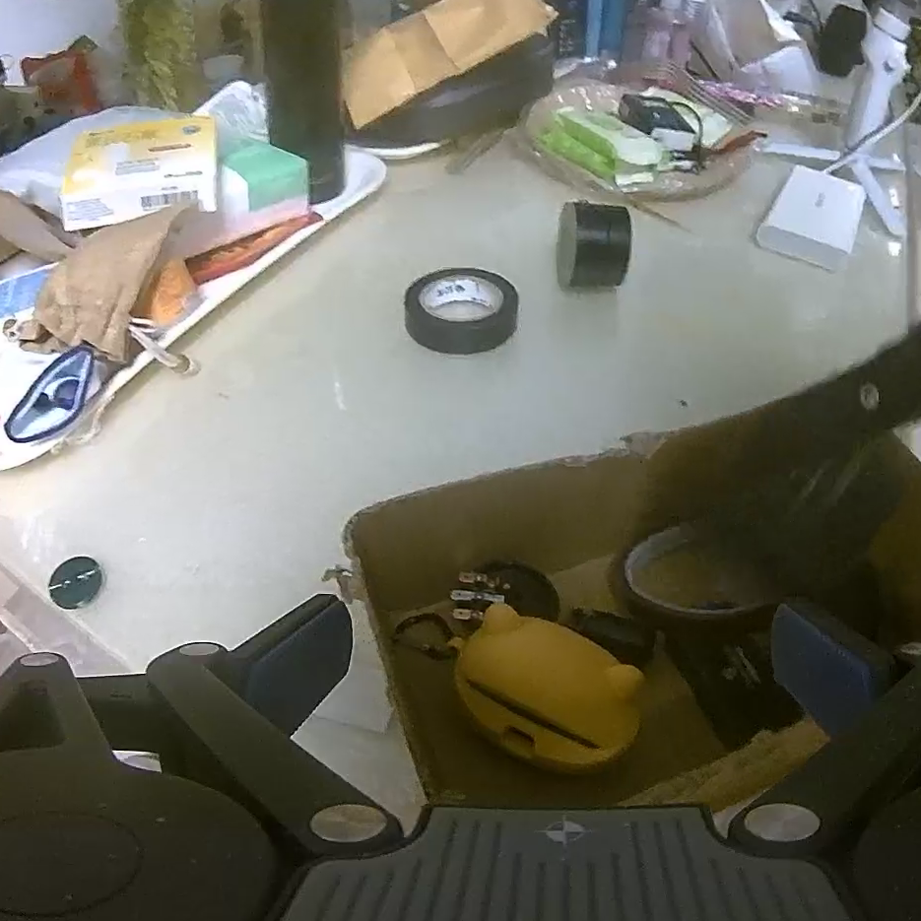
<question>Gust hitting the white box seen at (813,224) on its outward-facing side: would it move right or left in the photo?</question>
<answer>left</answer>
<question>Which half of the photo could you skip when looking for the white box seen at (813,224), left or right?</question>
<answer>left</answer>
